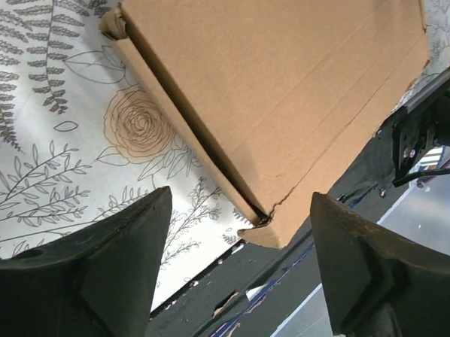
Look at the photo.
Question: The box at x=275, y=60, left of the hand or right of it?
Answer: right

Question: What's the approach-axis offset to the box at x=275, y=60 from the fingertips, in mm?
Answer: 63 mm

